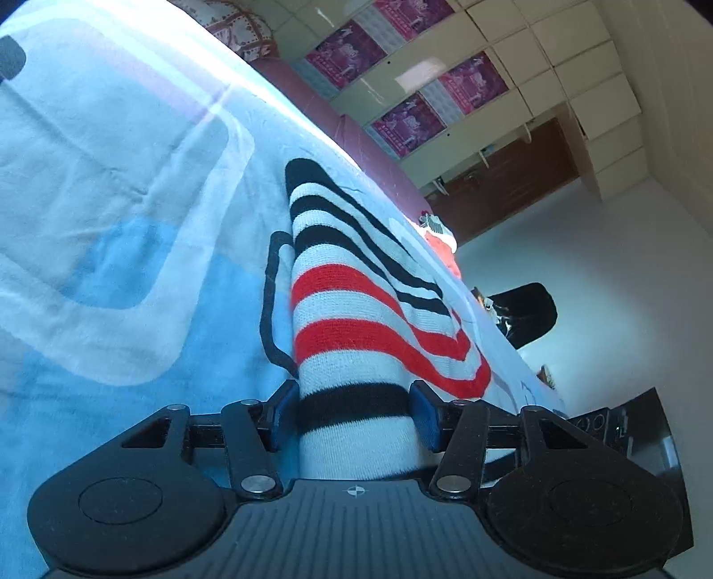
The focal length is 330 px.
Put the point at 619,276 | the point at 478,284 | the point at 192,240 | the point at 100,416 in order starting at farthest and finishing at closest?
the point at 478,284 > the point at 619,276 > the point at 192,240 > the point at 100,416

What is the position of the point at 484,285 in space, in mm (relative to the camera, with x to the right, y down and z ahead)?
(1397, -253, 3446)

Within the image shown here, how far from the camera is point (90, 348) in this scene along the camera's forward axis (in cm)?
8.9

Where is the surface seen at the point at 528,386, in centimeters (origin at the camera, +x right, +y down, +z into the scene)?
(42.0, 18.9, 72.3)

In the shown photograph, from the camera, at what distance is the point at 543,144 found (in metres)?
2.73

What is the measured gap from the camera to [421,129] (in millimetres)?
2326

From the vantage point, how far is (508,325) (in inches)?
112.57

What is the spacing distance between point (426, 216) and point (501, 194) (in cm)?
213.0

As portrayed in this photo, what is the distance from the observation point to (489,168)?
3.03 meters

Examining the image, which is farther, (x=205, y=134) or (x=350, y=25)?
(x=350, y=25)

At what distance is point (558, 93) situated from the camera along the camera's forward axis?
6.278ft

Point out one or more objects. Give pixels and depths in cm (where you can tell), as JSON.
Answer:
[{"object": "red garment", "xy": [441, 253]}, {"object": "knitted sweater", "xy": [348, 311]}, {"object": "pale blue bed cover", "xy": [134, 222], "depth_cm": 12.4}, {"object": "black chair", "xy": [526, 311], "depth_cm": 281.7}]

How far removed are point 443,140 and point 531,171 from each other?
133.1 cm

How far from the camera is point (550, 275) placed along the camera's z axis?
2.90 m

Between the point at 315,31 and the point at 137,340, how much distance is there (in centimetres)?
246.4

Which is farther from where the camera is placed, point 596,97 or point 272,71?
point 596,97

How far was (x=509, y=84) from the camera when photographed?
194.5cm

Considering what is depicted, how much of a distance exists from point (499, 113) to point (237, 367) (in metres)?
2.84
